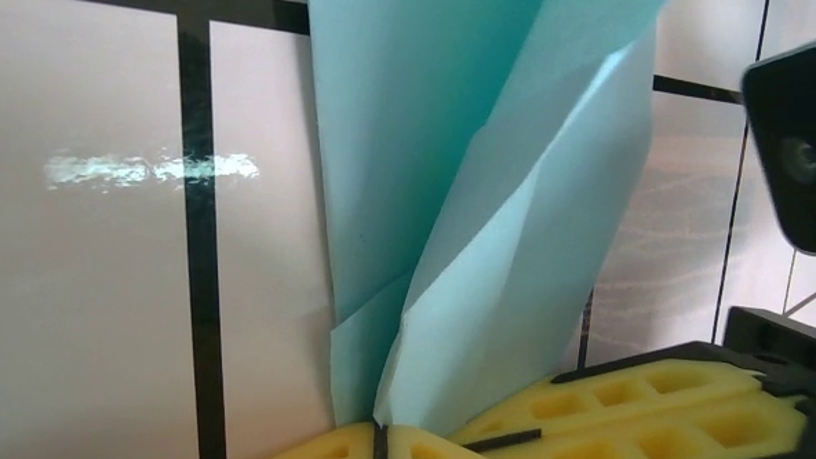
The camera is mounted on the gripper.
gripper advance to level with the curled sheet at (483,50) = 29 millimetres
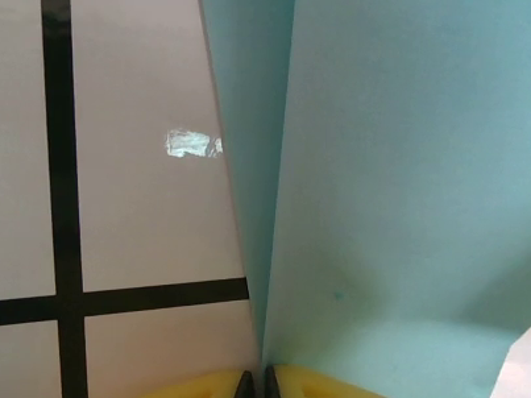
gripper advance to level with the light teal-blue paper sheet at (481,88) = 23 millimetres
